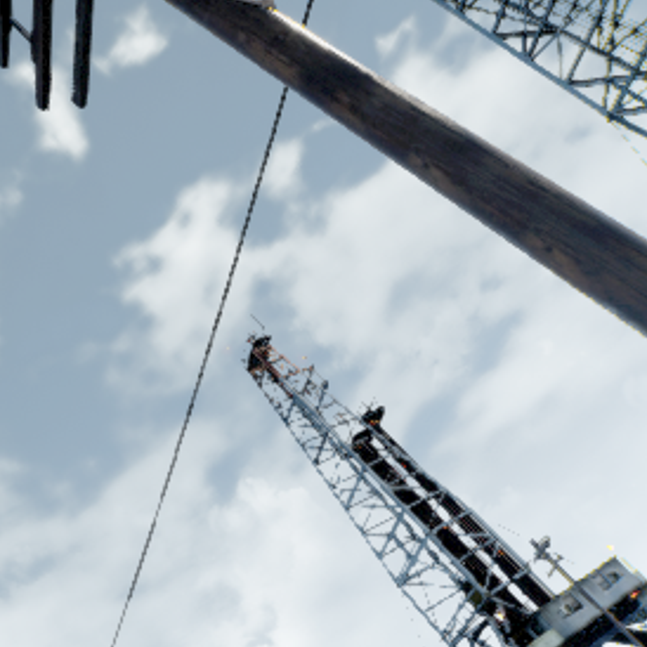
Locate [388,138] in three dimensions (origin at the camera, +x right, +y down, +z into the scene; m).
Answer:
(0.20, -0.63, 2.65)

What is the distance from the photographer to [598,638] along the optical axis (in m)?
40.5

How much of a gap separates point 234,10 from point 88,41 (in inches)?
74.9

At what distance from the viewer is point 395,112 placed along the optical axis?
104 inches

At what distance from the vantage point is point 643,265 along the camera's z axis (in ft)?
7.05

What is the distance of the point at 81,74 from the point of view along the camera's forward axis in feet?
15.5

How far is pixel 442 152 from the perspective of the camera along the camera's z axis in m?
2.52

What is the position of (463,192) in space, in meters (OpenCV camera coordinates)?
(0.42, -0.41, 2.48)

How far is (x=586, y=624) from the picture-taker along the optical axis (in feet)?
129

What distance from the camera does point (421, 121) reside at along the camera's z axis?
259cm

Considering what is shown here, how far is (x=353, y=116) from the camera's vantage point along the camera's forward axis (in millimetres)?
2752

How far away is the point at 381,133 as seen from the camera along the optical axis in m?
2.67

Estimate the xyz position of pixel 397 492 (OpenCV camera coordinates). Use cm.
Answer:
(479, 1194, 5406)
